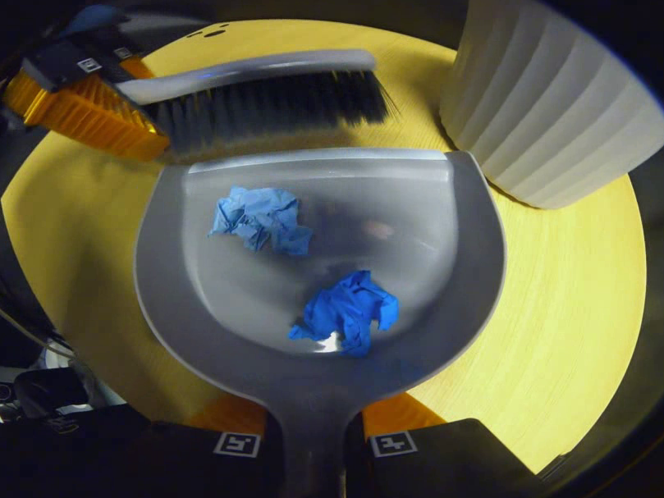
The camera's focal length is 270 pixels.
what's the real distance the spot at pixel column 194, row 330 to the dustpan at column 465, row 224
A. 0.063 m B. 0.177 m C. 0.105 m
B
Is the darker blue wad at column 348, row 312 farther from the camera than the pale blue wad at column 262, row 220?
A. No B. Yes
A
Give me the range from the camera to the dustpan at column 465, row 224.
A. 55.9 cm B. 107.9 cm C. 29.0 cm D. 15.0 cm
D
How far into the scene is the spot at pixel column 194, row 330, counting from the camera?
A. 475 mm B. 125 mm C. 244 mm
B
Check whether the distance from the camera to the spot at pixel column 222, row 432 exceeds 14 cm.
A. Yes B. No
B
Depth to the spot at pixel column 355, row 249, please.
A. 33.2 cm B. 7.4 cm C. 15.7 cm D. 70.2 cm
C
